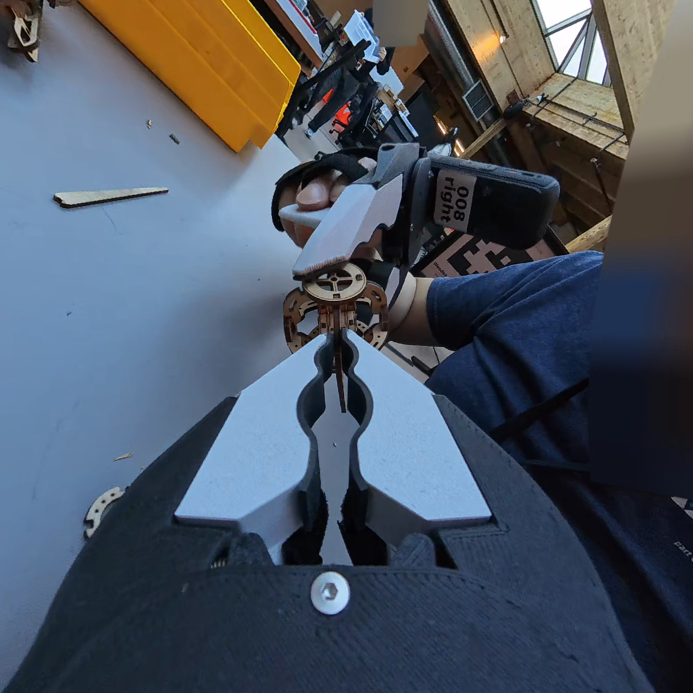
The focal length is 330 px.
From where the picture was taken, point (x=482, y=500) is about 6.6 cm away.
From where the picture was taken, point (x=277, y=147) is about 57.2 cm away.
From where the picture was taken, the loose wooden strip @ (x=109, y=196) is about 21.8 cm away.
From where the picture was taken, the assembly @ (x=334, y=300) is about 14.5 cm away.
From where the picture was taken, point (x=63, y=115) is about 23.3 cm away.
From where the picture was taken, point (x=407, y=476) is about 7.1 cm away.
